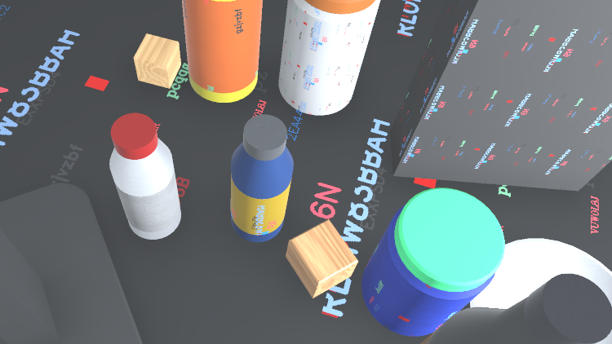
> Which has the larger depth value, the block near (321, 258) or pixel (222, 154)?
The farther one is pixel (222, 154).
> What's the as-the-crow-flies distance from pixel (222, 154) to the bottle near (144, 177)?
My estimate is 0.14 m.
> How far does pixel (249, 156) lie from the point of view of this shot?
That's 0.40 m.
> How far is pixel (582, 222) from where the picture was taken?
About 0.54 m from the camera.
> What's the distance between pixel (582, 222) and the block near (321, 258)?
The distance is about 0.26 m.
